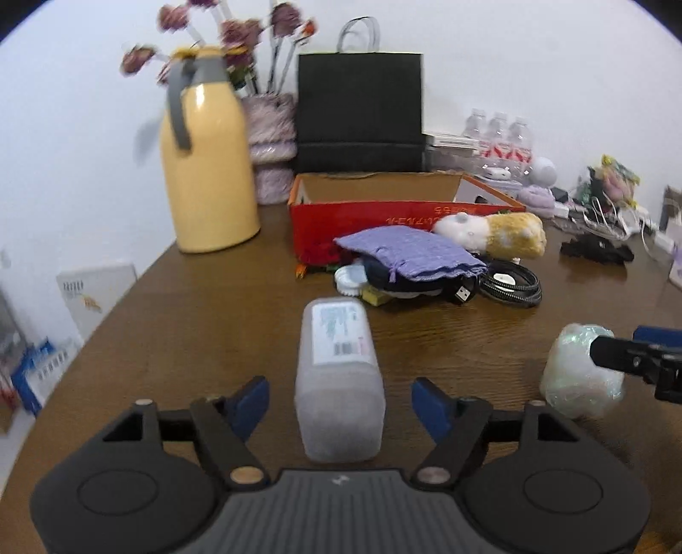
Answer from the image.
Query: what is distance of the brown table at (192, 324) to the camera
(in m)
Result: Looks like 0.288 meters.
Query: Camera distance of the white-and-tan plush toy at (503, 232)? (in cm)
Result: 31.0 centimeters.
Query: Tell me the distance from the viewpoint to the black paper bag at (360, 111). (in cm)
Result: Somewhere near 53.3 centimeters.
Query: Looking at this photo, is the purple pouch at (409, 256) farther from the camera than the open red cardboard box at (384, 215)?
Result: No
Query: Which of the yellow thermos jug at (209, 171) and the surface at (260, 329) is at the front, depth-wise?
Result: Closer: the surface at (260, 329)
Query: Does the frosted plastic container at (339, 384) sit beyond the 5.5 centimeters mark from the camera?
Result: Yes
